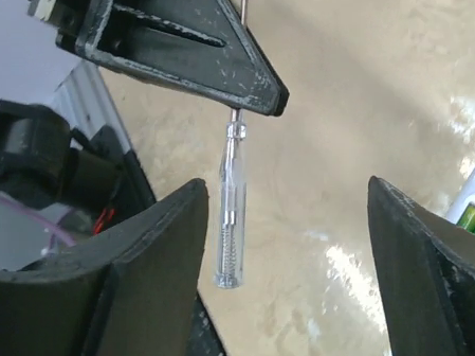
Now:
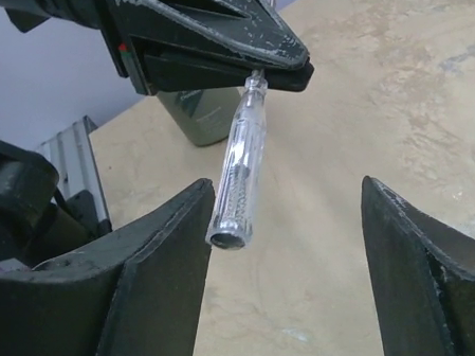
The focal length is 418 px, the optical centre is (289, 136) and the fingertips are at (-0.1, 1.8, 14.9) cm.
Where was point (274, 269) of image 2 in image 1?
[290, 175]
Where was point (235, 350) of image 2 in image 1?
[264, 256]
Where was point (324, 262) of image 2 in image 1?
[337, 161]
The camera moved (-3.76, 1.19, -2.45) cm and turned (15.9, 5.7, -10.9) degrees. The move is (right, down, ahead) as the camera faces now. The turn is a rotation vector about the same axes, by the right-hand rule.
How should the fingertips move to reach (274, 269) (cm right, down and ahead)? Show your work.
Match in image 1: (290, 175)
Lens distortion: small
Without the rotation = (290, 175) rotated by (-15.9, -5.7, 10.9) degrees = (227, 294)
Disparity in x = 227 − 274 = -47 px
Pixels from centre = 227 − 289 = -62 px
Depth = (focal length × move right − pixels from centre × move ahead) ÷ disparity = (418 × (-3.76) − (-62) × (-2.45)) ÷ (-47) = (-1571.68 − 151.9) ÷ (-47) = -1723.58 ÷ (-47) = 36.7 cm
Right of the camera = (x − centre x) × depth ÷ focal length = (274 − 289) × 36.7 ÷ 418 = -1.3 cm
Down from the camera = (y − centre y) × depth ÷ focal length = (269 − 136) × 36.7 ÷ 418 = 11.7 cm
From the fingertips = (right, down, depth) − fingertips = (-1.3, 11.7, 36.7) − (-0.1, 1.8, 14.9) = (-1.2, 9.9, 21.8) cm
Between the fingers? no
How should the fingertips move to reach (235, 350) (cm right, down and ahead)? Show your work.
Match in image 1: (264, 256)
Lens distortion: small
Without the rotation = (264, 256) rotated by (-15.9, -5.7, 10.9) degrees = (178, 386)
Disparity in x = 178 − 235 = -57 px
Pixels from centre = 178 − 289 = -111 px
Depth = (focal length × move right − pixels from centre × move ahead) ÷ disparity = (418 × (-3.76) − (-111) × (-2.45)) ÷ (-57) = (-1571.68 − 271.95) ÷ (-57) = -1843.63 ÷ (-57) = 32.3 cm
Right of the camera = (x − centre x) × depth ÷ focal length = (235 − 289) × 32.3 ÷ 418 = -4.2 cm
Down from the camera = (y − centre y) × depth ÷ focal length = (350 − 136) × 32.3 ÷ 418 = 16.5 cm
From the fingertips = (right, down, depth) − fingertips = (-4.2, 16.5, 32.3) − (-0.1, 1.8, 14.9) = (-4.1, 14.7, 17.4) cm
Between the fingers? no
